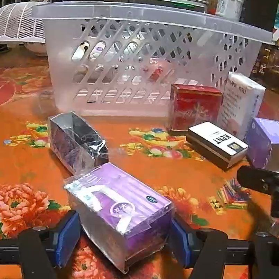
Let me know the depth of the white box at <241, 103>. Measure in millimetres. Don't use digits.
Answer:
two hundred fifty-eight millimetres
Tell me which of the lavender box at <272, 145> and the red cigarette pack at <194, 110> is more distant from the lens.
Answer:
the red cigarette pack
For this image, is the dark foil-wrapped box at <75, 143> less than 400 millimetres away from the camera? True or false?
Answer:
true
Please tell me the depth of the point at <10, 260> as seen from the camera. Measure in millimetres. Don't use digits.
Answer:
eighty millimetres
